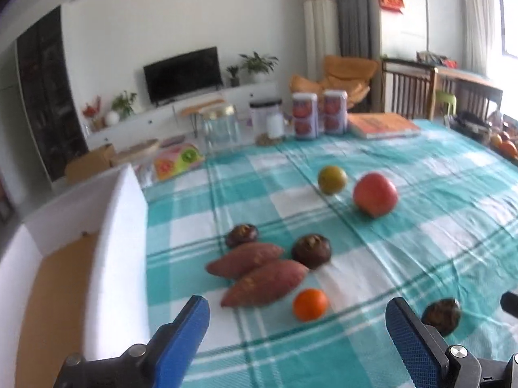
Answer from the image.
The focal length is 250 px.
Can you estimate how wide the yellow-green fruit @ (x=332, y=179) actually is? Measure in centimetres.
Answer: The true width of the yellow-green fruit @ (x=332, y=179) is 5.1 centimetres.
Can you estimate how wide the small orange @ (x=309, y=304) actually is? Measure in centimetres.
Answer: The true width of the small orange @ (x=309, y=304) is 3.8 centimetres.
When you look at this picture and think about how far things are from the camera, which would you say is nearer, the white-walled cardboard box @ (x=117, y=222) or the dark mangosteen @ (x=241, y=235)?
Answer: Of the dark mangosteen @ (x=241, y=235) and the white-walled cardboard box @ (x=117, y=222), the one nearer the lens is the white-walled cardboard box.
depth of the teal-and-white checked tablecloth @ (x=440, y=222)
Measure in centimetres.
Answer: The camera sees the teal-and-white checked tablecloth @ (x=440, y=222) at a depth of 34.8 centimetres.
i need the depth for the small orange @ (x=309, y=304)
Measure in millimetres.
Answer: Measured from the camera, the small orange @ (x=309, y=304) is 237 millimetres away.
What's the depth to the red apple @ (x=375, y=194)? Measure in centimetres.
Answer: Seen from the camera, the red apple @ (x=375, y=194) lies at a depth of 33.2 centimetres.
